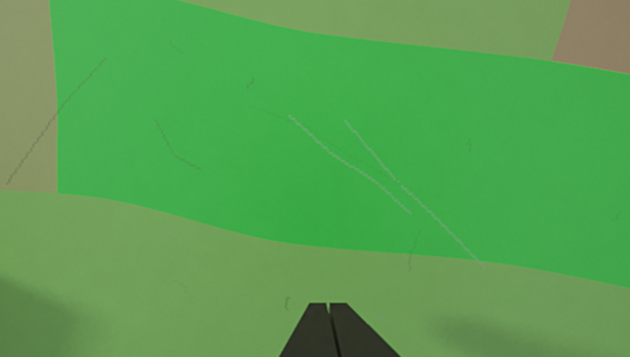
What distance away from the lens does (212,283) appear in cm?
12.6

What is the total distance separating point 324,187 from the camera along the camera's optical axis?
12.2 cm

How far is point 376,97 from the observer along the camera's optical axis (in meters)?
0.117

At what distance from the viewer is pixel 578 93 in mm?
119

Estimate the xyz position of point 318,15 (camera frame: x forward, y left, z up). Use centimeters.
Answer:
(11.3, -0.1, 3.8)

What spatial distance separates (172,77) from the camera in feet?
0.377

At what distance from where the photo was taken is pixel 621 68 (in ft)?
0.387

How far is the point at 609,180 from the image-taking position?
0.124 m

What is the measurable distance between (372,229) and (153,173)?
0.189 ft

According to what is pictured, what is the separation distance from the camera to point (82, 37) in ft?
0.368

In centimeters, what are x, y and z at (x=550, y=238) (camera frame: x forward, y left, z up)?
(12.7, -6.0, -1.5)

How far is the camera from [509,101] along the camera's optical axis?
4.67 inches

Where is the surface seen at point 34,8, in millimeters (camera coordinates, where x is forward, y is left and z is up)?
(110, 66, 40)
